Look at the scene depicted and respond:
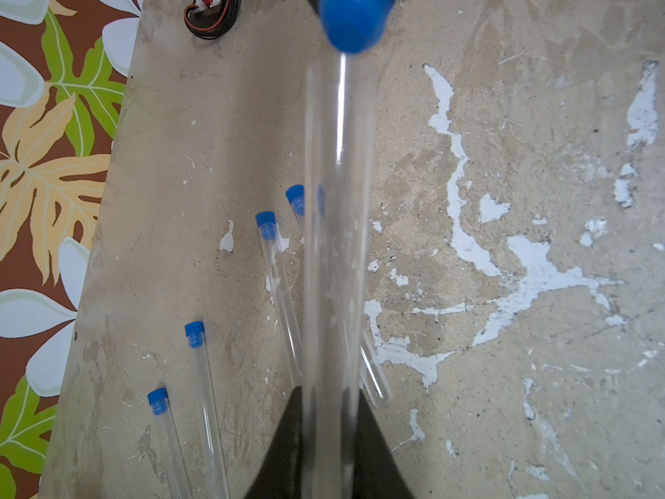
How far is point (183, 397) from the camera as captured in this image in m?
0.28

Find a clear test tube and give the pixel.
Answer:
(336, 241)

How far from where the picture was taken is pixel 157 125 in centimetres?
38.3

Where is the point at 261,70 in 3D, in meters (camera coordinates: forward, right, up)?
(0.287, -0.074, 0.173)

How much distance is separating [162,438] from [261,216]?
0.777 feet

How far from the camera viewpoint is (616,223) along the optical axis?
5.42 inches

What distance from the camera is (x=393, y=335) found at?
0.18 meters

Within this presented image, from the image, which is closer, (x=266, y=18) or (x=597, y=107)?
(x=597, y=107)

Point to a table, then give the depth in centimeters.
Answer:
(137, 333), 33.2 centimeters

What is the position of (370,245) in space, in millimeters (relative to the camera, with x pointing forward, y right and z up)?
(199, 27, 3)

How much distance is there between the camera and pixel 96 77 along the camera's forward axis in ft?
1.46

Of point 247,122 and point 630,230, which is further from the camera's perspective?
point 247,122

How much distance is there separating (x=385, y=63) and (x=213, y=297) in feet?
0.81

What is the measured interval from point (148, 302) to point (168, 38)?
36.2 cm

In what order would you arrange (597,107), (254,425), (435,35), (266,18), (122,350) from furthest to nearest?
(122,350) > (266,18) > (254,425) > (435,35) > (597,107)

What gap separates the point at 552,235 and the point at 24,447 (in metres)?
0.68

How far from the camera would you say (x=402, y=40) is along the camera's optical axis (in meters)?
0.21

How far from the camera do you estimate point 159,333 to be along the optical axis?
1.018 ft

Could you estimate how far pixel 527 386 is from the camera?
5.73 inches
